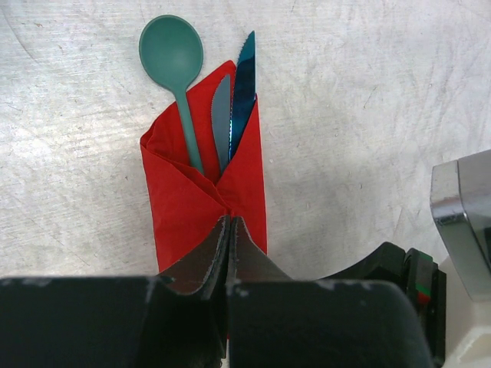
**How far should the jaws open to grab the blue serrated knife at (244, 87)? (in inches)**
0.6 in

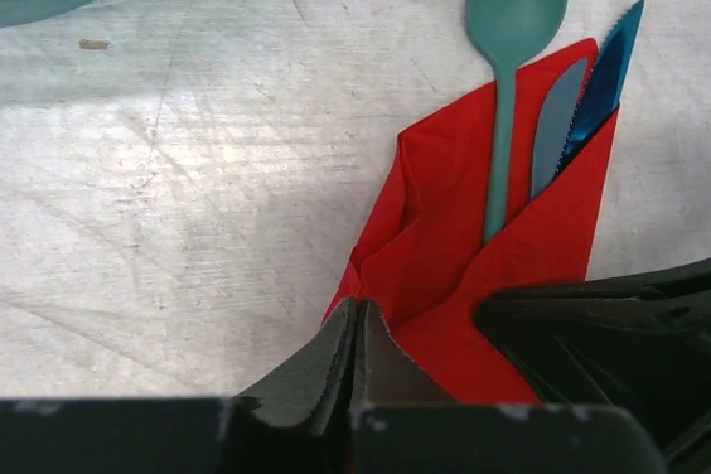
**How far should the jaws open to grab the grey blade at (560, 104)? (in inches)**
0.5 in

